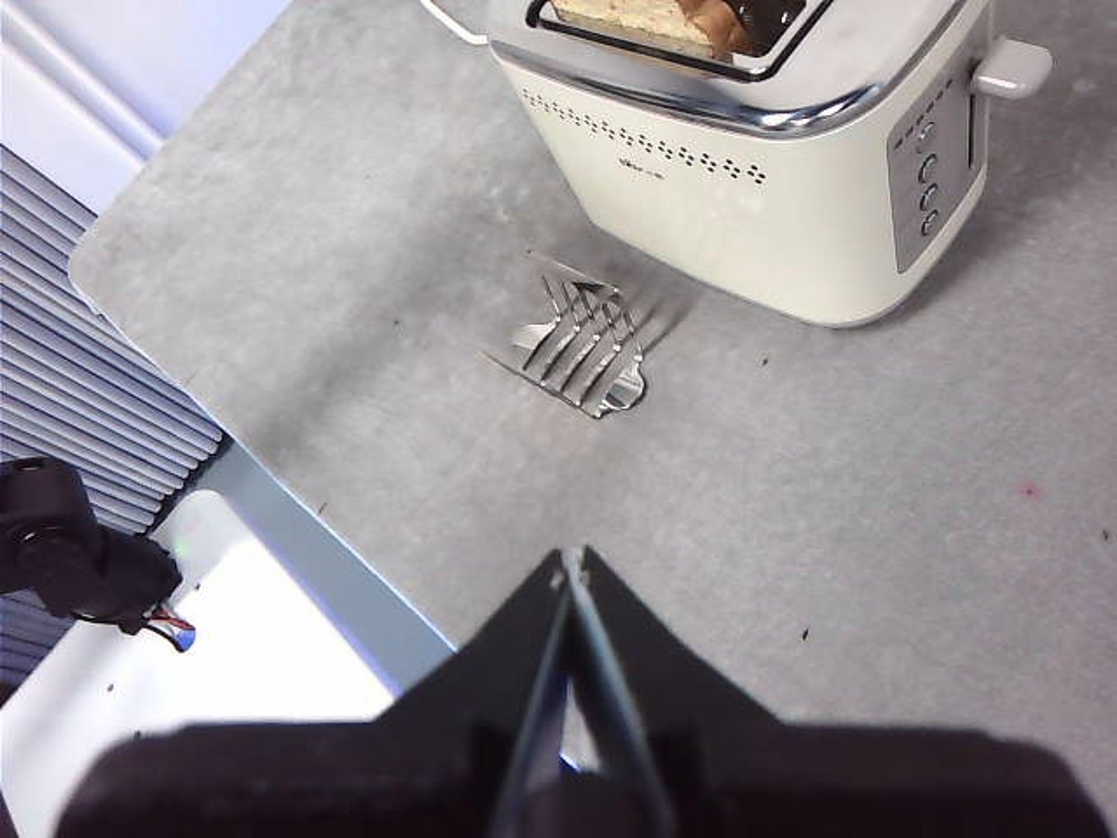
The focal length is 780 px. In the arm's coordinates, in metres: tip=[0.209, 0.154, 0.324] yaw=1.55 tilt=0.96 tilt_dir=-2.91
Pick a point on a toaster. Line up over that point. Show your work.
Toaster: pixel (768, 140)
Spot straight below the gripper: (788, 805)
Gap right in the picture: about 0.042 m (as if seen from straight overhead; perspective puts the point's pixel left of the landing spot)
Gap up in the picture: about 0.239 m
Picture right, in the arm's axes = (cos(yaw), sin(yaw)) = (cos(1.55), sin(1.55)) = (0.021, 1.000)
Picture up, in the arm's axes = (-sin(yaw), cos(yaw)) = (-1.000, 0.021)
Move = gap right * picture right + gap up * picture up = 0.042 * (0.021, 1.000) + 0.239 * (-1.000, 0.021) = (-0.238, 0.047) m
Target = tip + move = (0.209, 0.154) + (-0.238, 0.047) = (-0.029, 0.201) m
Length of the move = sqrt((-0.238)^2 + 0.047^2) = 0.243 m
Lined up before moving (within 0.02 m)? 0.243 >= 0.02, so no
